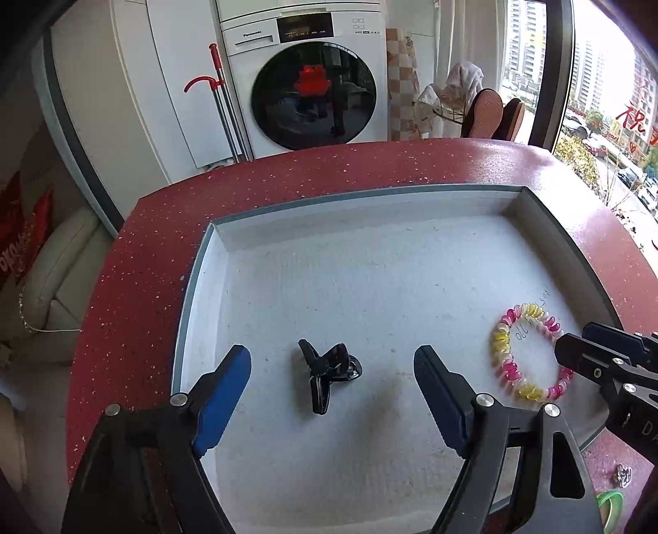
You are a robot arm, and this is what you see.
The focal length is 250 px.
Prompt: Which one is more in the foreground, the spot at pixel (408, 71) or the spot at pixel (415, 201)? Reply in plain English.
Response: I'd say the spot at pixel (415, 201).

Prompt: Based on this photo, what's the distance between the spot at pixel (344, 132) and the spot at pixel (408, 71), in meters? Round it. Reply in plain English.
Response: Around 0.43 m.

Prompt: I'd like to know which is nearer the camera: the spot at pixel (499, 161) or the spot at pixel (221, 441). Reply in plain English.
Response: The spot at pixel (221, 441) is closer to the camera.

